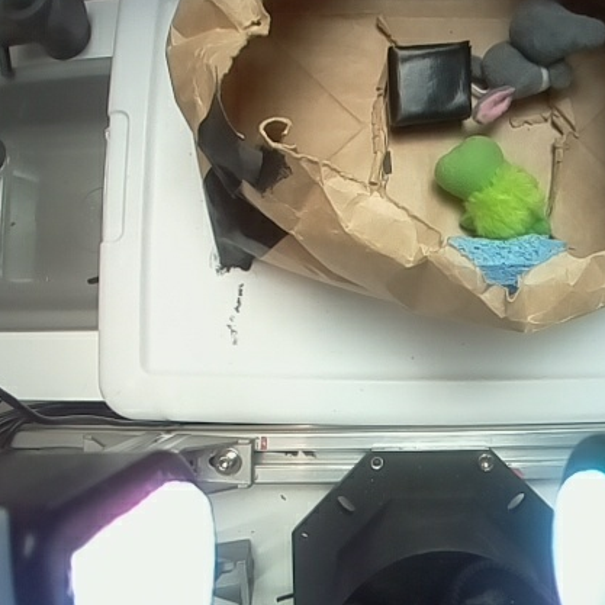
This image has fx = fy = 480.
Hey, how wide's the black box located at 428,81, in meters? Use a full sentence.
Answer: The width of the black box located at 428,81 is 0.048 meters.
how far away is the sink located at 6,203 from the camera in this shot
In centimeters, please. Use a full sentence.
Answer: The sink located at 6,203 is at a depth of 32.7 centimeters.
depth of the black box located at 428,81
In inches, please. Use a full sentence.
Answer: The black box located at 428,81 has a depth from the camera of 10.5 inches.
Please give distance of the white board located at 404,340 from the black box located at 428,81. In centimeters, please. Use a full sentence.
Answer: As the crow flies, the white board located at 404,340 to the black box located at 428,81 is 14.9 centimeters.
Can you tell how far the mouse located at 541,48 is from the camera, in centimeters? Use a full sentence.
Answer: The range from the camera to the mouse located at 541,48 is 25.4 centimeters.
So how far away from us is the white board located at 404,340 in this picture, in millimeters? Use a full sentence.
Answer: In camera coordinates, the white board located at 404,340 has a depth of 288 millimeters.
